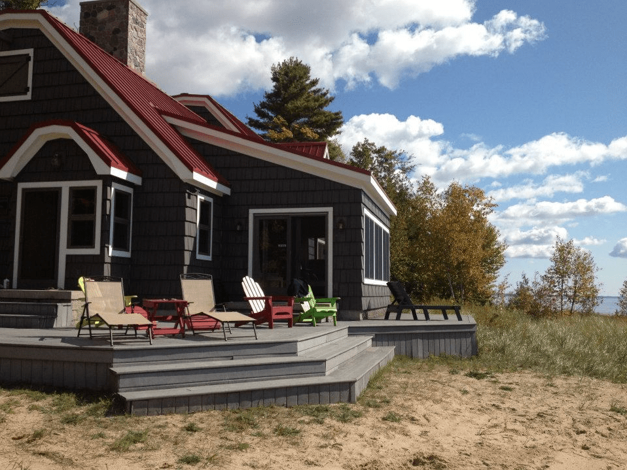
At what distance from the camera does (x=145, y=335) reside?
24.9 feet

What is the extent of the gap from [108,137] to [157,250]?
240 centimetres

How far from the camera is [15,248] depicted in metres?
10.4

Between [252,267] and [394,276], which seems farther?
[394,276]

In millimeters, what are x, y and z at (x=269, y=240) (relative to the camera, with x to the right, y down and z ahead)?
(-876, 118, 11945)

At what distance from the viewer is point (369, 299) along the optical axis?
487 inches

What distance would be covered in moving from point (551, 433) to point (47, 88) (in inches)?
415

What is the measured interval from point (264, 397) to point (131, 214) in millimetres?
5706

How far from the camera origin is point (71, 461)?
15.2ft

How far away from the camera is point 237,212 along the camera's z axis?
1199cm

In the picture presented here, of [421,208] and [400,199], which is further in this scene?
[400,199]

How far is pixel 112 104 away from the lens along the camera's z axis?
439 inches

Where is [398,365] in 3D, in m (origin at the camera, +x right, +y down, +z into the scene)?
(1.35, 2.07, 9.39)

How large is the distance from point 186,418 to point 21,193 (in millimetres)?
6636

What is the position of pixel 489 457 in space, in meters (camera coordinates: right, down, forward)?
(1.55, 1.96, 5.22)

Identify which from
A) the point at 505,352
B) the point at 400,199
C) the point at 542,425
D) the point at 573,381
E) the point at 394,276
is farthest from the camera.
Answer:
the point at 400,199

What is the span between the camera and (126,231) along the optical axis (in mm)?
10711

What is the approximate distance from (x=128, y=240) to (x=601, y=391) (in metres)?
8.04

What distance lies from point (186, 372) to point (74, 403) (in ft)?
3.69

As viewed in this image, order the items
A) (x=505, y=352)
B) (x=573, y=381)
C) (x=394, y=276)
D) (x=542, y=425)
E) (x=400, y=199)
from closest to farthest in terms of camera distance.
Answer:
1. (x=542, y=425)
2. (x=573, y=381)
3. (x=505, y=352)
4. (x=394, y=276)
5. (x=400, y=199)

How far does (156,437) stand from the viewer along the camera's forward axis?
517 centimetres

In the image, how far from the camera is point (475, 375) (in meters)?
8.87
